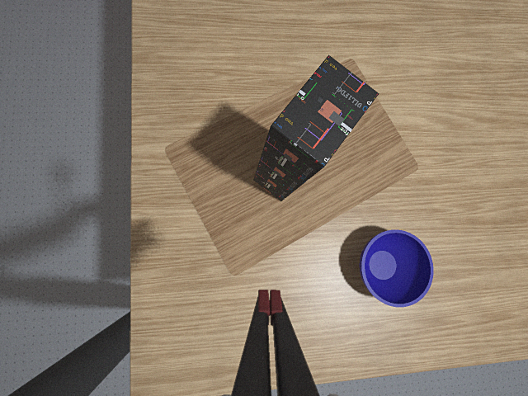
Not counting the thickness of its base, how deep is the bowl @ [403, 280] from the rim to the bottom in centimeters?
5
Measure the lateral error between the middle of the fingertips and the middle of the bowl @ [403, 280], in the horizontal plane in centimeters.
24
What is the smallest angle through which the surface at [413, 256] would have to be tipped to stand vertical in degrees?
34
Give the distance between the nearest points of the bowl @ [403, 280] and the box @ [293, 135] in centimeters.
15
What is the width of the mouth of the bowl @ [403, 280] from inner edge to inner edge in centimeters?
11
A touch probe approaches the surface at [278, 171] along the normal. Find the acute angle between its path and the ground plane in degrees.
0
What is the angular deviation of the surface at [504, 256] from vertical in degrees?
90
